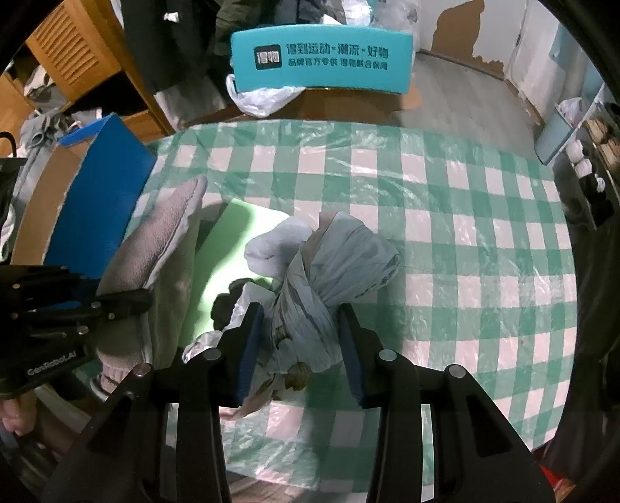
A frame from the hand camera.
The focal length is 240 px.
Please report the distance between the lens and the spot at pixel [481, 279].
20.0 centimeters.
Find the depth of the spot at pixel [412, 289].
21.2 centimeters.
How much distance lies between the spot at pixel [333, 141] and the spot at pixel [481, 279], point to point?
22.9 centimeters.
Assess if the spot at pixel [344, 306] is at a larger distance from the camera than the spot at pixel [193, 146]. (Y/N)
N.
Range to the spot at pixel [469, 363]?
17.5 centimeters.
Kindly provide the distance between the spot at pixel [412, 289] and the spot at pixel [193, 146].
31.6 centimeters.
